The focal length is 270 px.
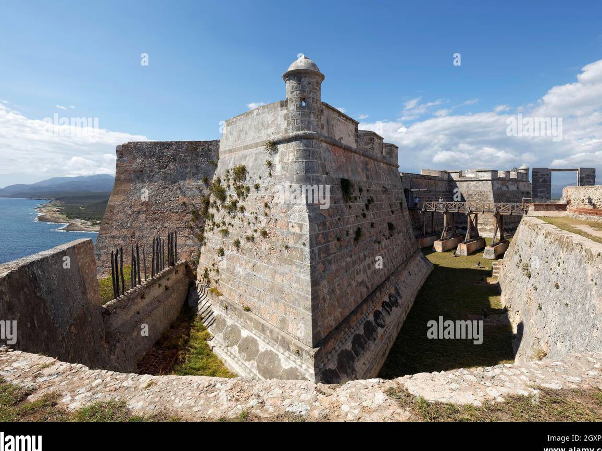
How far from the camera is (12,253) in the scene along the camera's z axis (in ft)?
148

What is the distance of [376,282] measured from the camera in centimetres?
1165

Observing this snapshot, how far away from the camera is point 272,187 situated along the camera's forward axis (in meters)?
9.31

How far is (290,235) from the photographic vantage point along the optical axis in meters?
8.42

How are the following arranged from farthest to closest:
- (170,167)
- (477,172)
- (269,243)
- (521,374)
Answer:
(477,172), (170,167), (269,243), (521,374)

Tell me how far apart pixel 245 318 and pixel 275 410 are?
629 cm

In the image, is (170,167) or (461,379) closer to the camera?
(461,379)

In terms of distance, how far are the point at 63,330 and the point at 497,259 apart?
87.2ft

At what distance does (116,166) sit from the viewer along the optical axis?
46.2ft

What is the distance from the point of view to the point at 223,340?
9527mm

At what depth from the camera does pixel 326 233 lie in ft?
28.6

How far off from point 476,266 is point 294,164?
18.4 meters

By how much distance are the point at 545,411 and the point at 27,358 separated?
6.97 m

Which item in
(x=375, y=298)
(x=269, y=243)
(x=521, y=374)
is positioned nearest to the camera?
(x=521, y=374)

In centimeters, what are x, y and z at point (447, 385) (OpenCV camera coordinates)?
(195, 213, 370)

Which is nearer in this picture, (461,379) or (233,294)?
(461,379)

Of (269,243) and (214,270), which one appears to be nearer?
(269,243)

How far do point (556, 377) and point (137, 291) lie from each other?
35.5 ft

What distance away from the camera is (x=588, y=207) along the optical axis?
54.3 ft

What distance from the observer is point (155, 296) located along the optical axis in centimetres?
1055

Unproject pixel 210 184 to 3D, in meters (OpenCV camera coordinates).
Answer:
(-4.47, -2.04, 13.42)

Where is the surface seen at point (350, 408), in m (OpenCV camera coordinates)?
(0.60, 2.22, 3.37)

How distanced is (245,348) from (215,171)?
26.9 ft
